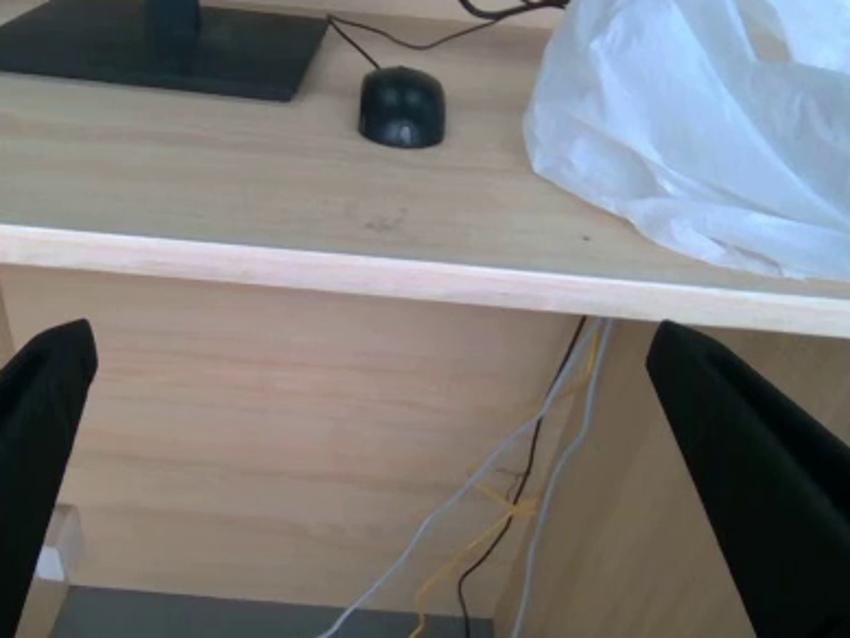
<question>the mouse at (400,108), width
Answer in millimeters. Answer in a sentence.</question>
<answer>The real-world width of the mouse at (400,108) is close to 48 mm.</answer>
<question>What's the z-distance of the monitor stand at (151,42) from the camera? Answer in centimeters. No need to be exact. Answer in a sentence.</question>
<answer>The monitor stand at (151,42) sits 49 cm from the camera.</answer>
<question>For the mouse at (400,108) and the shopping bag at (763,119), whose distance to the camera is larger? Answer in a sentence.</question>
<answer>From the camera's viewpoint, the farther of the mouse at (400,108) and the shopping bag at (763,119) is the mouse.</answer>
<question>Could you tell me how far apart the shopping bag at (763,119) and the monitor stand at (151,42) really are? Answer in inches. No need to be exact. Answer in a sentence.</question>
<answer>The monitor stand at (151,42) lies at a distance from the shopping bag at (763,119) of about 15 in.</answer>
